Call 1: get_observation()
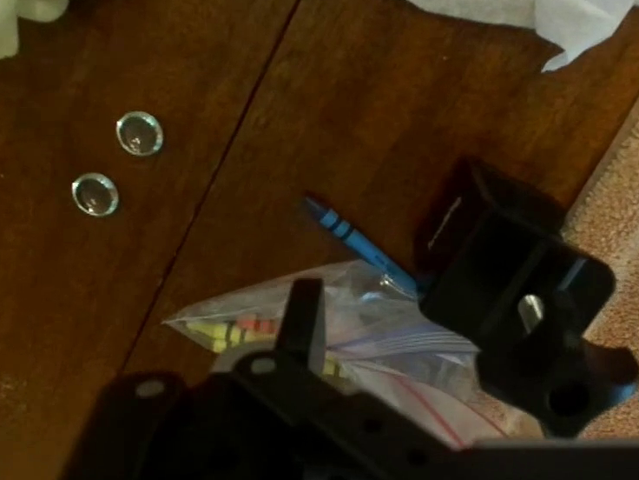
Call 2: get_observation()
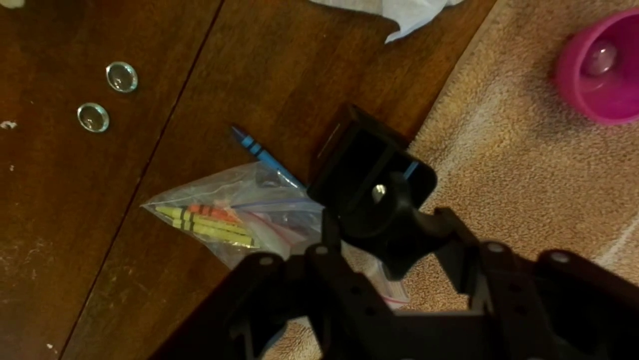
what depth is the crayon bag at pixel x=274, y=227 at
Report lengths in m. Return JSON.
{"result_m": 0.258}
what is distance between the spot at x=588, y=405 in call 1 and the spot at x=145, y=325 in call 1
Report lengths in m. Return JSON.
{"result_m": 0.212}
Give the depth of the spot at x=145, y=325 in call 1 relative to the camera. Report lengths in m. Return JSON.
{"result_m": 0.311}
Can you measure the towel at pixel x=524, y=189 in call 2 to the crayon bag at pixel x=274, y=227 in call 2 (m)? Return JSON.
{"result_m": 0.176}
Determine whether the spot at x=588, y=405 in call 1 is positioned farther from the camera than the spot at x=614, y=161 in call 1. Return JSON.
{"result": false}
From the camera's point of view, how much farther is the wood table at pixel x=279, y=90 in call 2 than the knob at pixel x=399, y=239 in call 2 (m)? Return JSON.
{"result_m": 0.080}
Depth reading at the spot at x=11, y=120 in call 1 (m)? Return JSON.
{"result_m": 0.276}
